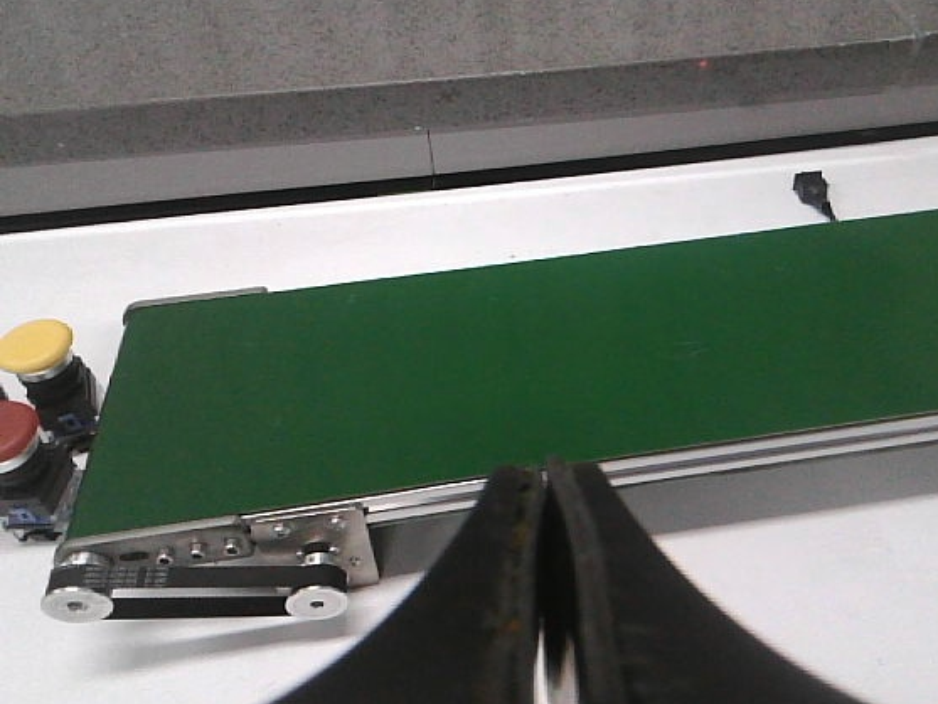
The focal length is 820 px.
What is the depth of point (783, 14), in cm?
64.2
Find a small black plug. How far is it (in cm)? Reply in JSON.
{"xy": [814, 186], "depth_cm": 62.5}
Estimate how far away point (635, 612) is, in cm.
7.6
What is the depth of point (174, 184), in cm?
62.8
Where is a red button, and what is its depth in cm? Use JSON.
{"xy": [19, 442], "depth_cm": 39.7}
